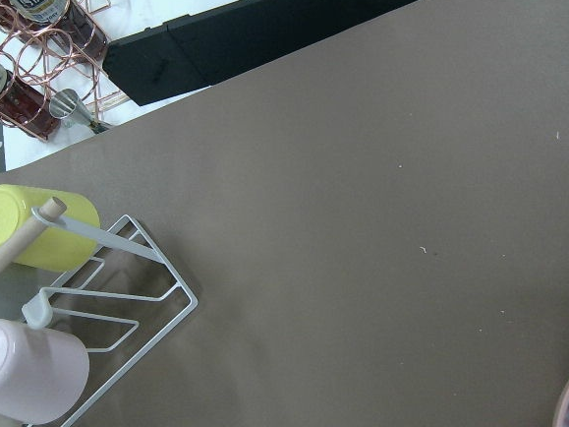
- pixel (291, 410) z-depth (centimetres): 41.7
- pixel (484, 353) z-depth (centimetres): 38.9
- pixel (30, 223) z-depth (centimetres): 32.9
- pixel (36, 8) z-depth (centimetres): 59.7
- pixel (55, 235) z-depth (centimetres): 38.0
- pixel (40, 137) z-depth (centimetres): 67.7
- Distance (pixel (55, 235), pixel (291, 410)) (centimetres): 25.5
